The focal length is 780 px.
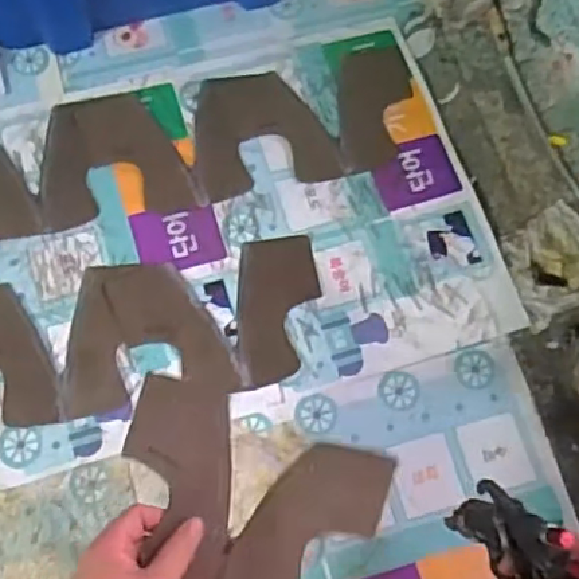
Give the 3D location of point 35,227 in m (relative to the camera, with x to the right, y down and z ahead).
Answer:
(-0.252, -0.061, 0.762)

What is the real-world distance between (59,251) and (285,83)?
303 millimetres

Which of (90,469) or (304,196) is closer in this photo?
(90,469)

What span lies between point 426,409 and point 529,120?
13.49 inches

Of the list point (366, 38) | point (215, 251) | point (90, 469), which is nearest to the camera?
point (90, 469)

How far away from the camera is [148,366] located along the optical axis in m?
0.724

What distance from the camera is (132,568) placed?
0.490 metres

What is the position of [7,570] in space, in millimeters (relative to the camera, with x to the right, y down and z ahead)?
(-241, 240, 659)

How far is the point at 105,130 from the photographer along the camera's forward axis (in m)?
0.805

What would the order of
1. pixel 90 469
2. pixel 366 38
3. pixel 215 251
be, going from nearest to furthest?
pixel 90 469 < pixel 215 251 < pixel 366 38

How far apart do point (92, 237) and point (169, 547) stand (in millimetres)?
350

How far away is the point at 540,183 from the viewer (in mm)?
827

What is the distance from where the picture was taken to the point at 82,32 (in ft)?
2.728

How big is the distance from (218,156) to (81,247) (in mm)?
170

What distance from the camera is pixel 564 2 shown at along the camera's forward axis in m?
0.809

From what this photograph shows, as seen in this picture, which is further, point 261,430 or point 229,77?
point 229,77

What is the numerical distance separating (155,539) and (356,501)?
0.476 ft

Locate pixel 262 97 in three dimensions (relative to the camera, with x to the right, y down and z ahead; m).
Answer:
(-0.029, -0.208, 0.835)

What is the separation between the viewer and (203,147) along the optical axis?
0.807m

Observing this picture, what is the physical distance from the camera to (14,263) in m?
0.750

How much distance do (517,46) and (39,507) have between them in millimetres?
681

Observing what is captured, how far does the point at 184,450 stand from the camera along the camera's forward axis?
558mm

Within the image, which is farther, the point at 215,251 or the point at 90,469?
the point at 215,251
